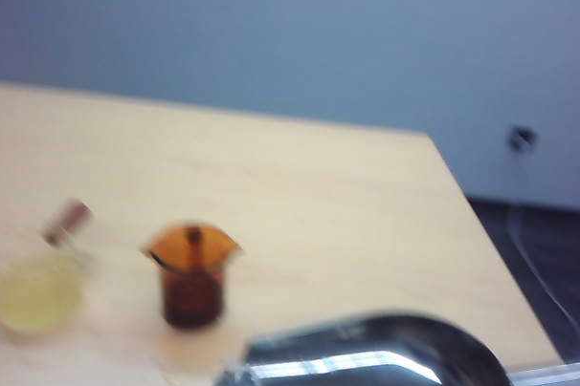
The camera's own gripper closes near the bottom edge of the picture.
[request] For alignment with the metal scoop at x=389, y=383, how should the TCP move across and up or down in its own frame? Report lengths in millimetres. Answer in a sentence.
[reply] In the gripper frame, pointing the fingers straight at the metal scoop at x=389, y=383 calls for a shift of 80 millimetres to the right and 169 millimetres down.
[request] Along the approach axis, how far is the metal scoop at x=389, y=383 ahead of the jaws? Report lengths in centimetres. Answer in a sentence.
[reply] The gripper's remaining advance to be level with the metal scoop at x=389, y=383 is 12.8 centimetres.
